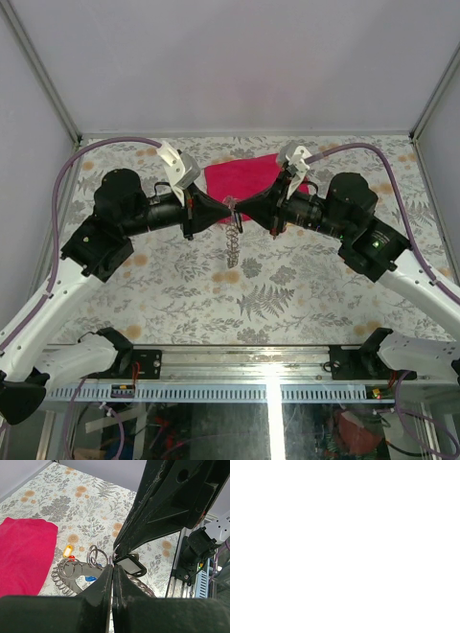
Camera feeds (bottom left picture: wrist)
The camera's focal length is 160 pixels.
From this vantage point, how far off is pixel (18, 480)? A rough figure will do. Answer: That's 70 cm.
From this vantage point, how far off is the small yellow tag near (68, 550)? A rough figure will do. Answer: That's 54 cm.
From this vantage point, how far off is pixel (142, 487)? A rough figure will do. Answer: That's 13 cm.
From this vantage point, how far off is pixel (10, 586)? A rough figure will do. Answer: That's 44 cm.
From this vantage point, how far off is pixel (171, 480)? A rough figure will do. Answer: That's 12 cm.
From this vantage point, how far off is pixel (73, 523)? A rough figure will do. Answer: That's 62 cm.
